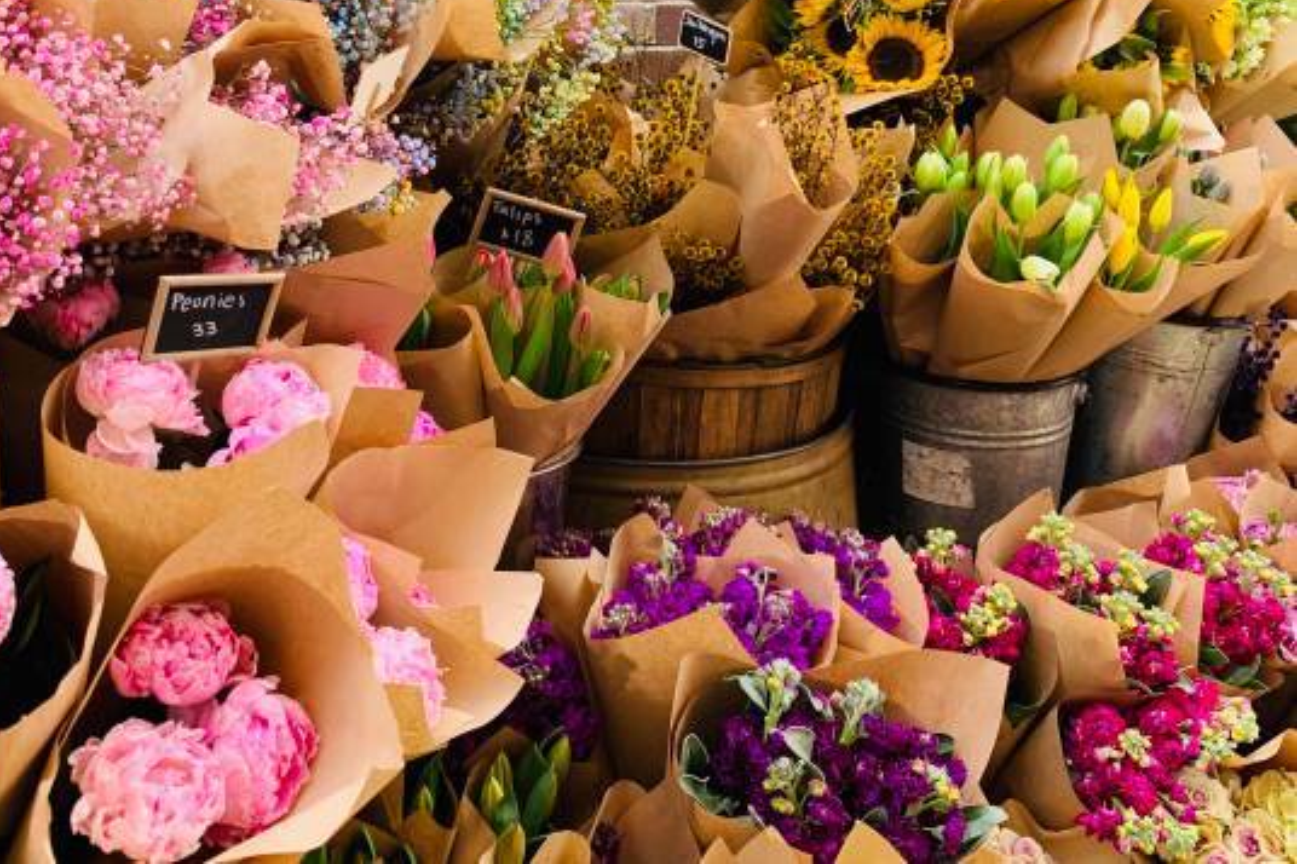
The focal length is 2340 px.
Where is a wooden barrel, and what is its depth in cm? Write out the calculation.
Location: (724, 482)
Endpoints: (567, 494), (852, 475)
Size in the image = sqrt((852 - 567)^2 + (494 - 475)^2) = 286 px
Real size: about 31.6 cm
Distance from the camera = focal length * real size / size in the image = 2340 * 31.6 / 286 = 258.5 cm
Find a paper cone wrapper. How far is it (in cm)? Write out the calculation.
Location: (165, 487)
Endpoints: (49, 497), (325, 429)
Size in the image = sqrt((325 - 49)^2 + (497 - 429)^2) = 284 px
Real size: about 22.7 cm
Distance from the camera = focal length * real size / size in the image = 2340 * 22.7 / 284 = 187.0 cm
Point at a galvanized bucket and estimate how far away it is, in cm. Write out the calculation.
Location: (964, 451)
Endpoints: (862, 482), (1075, 415)
Size in the image = sqrt((1075 - 862)^2 + (482 - 415)^2) = 223 px
Real size: about 25.8 cm
Distance from the camera = focal length * real size / size in the image = 2340 * 25.8 / 223 = 270.7 cm
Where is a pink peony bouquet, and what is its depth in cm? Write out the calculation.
Location: (194, 741)
Endpoints: (146, 860), (231, 613)
Size in the image = sqrt((231 - 146)^2 + (860 - 613)^2) = 261 px
Real size: about 19.8 cm
Distance from the camera = focal length * real size / size in the image = 2340 * 19.8 / 261 = 177.5 cm
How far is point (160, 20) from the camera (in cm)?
210.2
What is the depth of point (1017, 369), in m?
2.625
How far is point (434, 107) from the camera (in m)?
2.520
